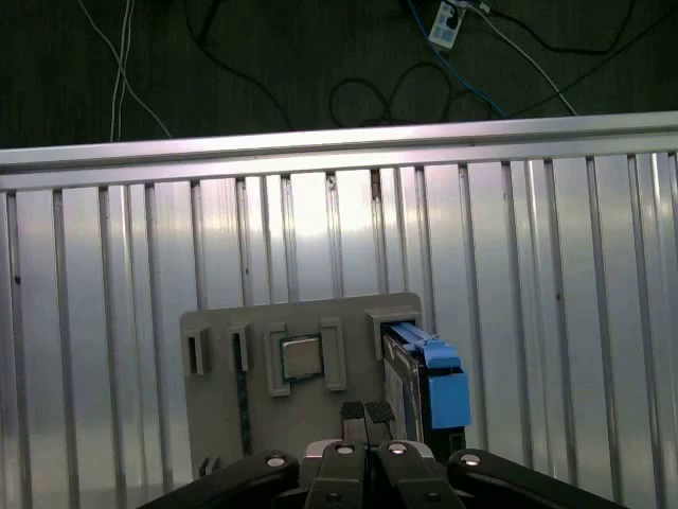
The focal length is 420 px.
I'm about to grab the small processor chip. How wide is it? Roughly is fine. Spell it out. Three centimetres.
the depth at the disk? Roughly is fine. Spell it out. Twenty-one centimetres.
